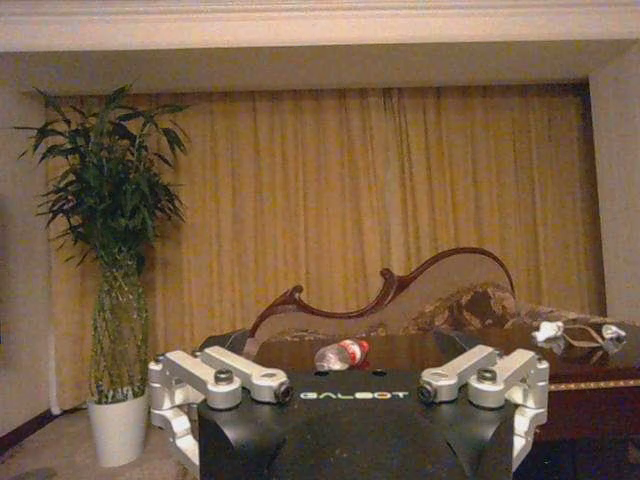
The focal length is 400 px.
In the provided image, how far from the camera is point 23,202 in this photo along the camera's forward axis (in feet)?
8.624

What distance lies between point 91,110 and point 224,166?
1039 millimetres

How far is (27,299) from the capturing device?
2.632 m

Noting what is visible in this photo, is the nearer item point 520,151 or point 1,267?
point 1,267

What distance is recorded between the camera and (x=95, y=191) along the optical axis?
2.096 meters

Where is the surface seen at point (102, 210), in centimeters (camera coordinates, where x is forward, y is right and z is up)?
(214.1, -119.9, 18.6)

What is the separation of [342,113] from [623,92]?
71.91 inches

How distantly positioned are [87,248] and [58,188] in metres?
0.811

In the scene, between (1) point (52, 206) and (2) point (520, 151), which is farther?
(2) point (520, 151)

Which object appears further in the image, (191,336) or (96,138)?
(191,336)

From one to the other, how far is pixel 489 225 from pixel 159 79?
8.616ft

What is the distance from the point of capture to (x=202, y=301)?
2930 millimetres

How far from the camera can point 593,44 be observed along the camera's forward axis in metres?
2.357

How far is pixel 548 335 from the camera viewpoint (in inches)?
43.52

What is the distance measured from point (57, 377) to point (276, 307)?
176.9 centimetres

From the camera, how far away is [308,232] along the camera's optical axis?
9.789 ft

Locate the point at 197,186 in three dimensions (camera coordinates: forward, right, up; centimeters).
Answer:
(295.0, -93.1, 43.6)

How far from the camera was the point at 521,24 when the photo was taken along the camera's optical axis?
7.443 feet

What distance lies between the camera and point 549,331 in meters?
1.127

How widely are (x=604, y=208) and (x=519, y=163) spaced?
0.697 m

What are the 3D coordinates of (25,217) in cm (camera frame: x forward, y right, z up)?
(264.3, -200.6, 18.3)
